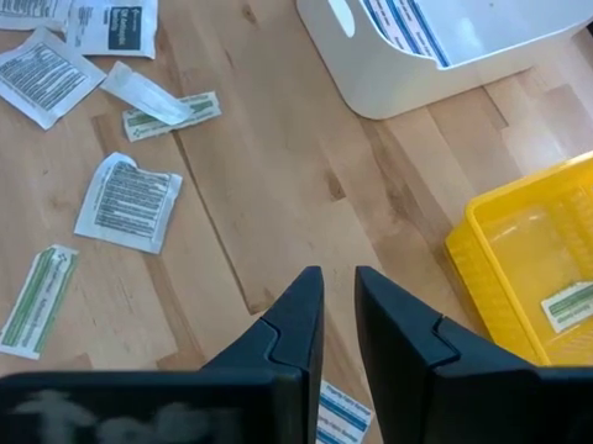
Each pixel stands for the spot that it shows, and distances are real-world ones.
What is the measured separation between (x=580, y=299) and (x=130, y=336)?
285 mm

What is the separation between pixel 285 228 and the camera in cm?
25.4

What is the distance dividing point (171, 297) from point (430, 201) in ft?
0.58

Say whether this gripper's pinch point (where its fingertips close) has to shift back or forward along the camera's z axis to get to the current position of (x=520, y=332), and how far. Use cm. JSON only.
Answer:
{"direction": "forward", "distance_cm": 9.6}

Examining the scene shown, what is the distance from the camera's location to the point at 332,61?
276 mm

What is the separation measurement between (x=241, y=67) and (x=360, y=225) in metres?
0.14

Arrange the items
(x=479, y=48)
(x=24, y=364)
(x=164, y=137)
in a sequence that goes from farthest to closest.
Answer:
(x=479, y=48) > (x=164, y=137) > (x=24, y=364)

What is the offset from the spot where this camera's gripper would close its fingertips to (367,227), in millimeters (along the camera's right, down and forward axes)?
(33, -14, 153)

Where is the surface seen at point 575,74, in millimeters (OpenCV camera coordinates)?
(231, -123, 323)

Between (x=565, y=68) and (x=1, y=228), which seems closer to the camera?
(x=1, y=228)

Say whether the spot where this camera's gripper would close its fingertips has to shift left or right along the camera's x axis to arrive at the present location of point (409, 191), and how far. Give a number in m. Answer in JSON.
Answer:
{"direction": "right", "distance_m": 0.064}

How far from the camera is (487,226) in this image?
27.1 cm

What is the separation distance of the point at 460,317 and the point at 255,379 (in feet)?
0.82

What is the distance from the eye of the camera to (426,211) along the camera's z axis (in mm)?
271

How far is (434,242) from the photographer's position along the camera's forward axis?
10.45 inches

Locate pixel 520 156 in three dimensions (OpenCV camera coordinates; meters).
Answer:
(0.168, -0.049, 0.294)

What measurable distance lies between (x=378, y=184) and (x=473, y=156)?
7.9cm

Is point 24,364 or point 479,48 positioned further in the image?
point 479,48

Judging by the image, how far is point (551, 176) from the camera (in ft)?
0.75

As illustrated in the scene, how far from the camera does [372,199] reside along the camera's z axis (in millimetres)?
268

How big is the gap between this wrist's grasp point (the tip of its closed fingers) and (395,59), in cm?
15.1

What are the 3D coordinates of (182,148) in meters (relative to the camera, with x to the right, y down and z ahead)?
(-0.073, -0.047, 0.259)

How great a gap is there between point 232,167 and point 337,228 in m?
0.08

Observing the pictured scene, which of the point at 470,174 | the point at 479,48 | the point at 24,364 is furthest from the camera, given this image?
the point at 479,48

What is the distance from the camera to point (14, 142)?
24.6 cm

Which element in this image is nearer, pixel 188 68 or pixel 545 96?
pixel 188 68

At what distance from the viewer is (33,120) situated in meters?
0.25
